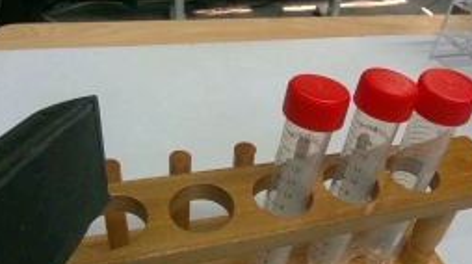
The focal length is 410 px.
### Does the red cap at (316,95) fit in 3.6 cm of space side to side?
yep

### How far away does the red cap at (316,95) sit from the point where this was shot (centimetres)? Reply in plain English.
The red cap at (316,95) has a depth from the camera of 12.5 cm.

